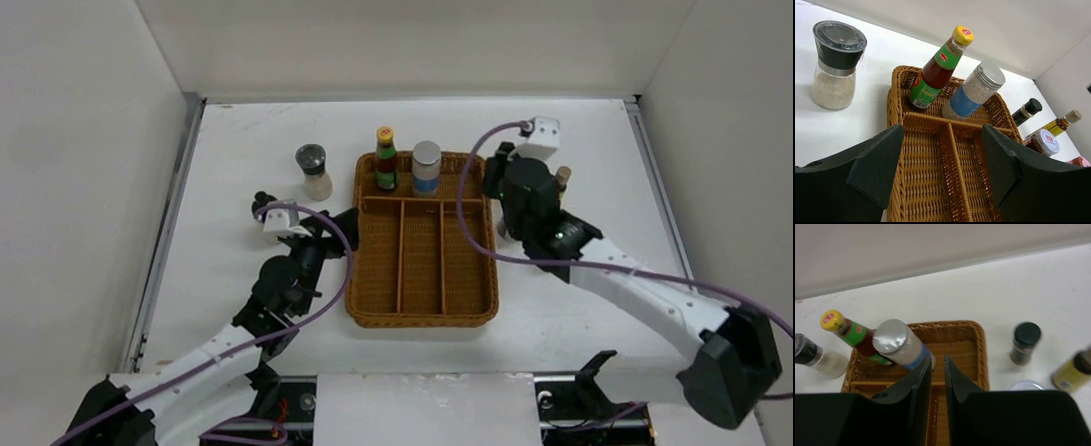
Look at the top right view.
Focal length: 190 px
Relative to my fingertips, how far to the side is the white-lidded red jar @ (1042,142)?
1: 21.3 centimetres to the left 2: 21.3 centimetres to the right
2
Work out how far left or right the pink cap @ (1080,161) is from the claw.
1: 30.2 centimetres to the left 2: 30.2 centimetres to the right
2
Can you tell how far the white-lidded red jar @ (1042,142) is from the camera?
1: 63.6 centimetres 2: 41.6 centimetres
2
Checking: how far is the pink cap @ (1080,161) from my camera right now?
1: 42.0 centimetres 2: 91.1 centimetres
1
